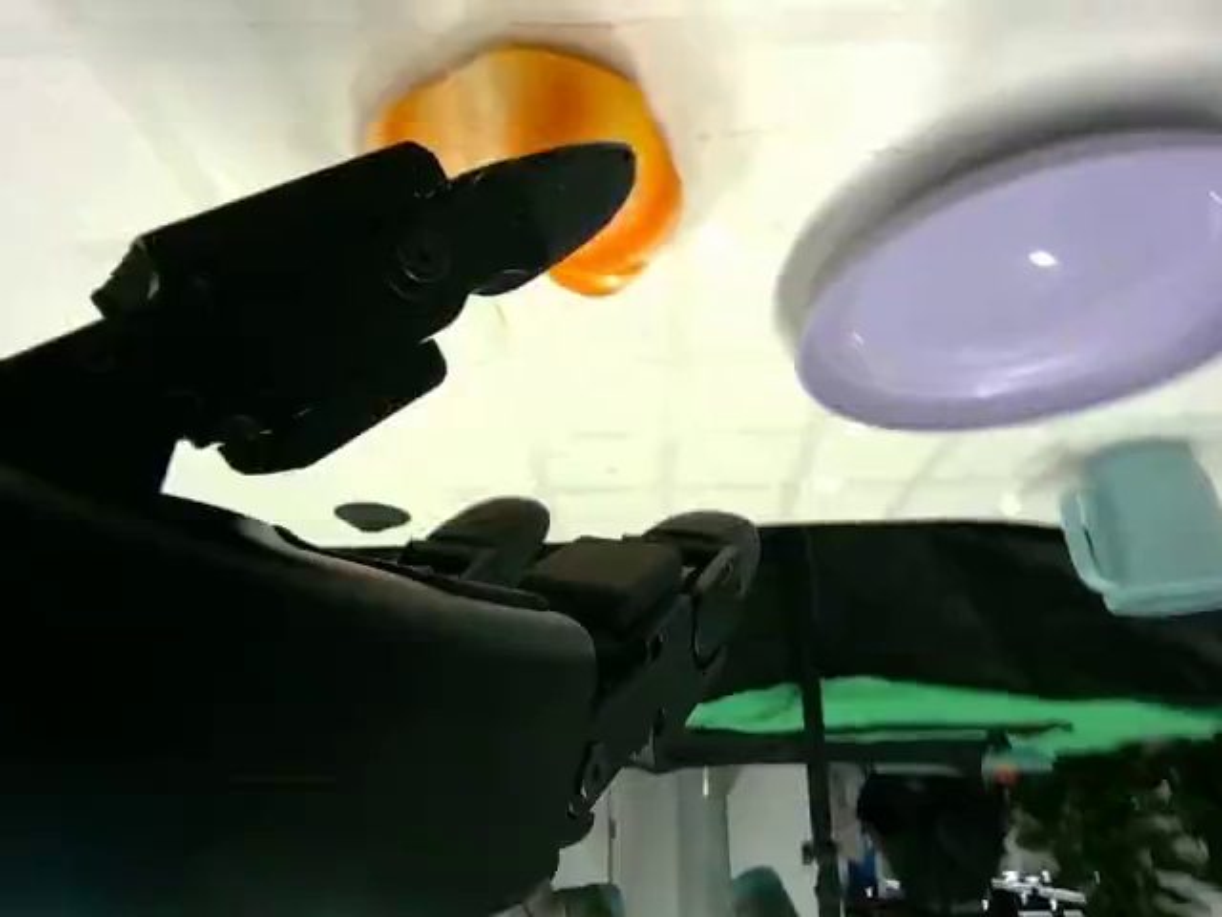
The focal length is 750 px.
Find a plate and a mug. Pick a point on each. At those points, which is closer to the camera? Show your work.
Plate: pixel (1032, 289), depth ≈ 32.0 cm
Mug: pixel (1144, 526), depth ≈ 45.5 cm
Compare the depths: 32.0 < 45.5
Closer: plate
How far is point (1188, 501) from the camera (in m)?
0.455
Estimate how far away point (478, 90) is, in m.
0.220
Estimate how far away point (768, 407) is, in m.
0.423
